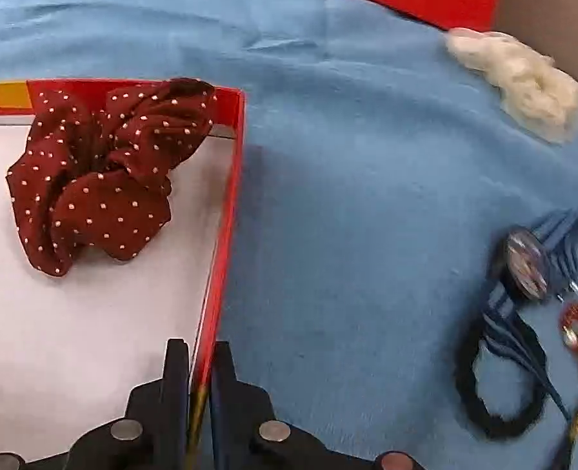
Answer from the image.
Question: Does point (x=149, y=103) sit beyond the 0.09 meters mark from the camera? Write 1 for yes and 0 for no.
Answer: 1

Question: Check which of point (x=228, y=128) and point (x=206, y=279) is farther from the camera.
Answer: point (x=228, y=128)

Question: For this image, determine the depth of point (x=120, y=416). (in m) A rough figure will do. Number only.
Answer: 0.11

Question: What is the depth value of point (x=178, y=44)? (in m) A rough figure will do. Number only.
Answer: 0.22

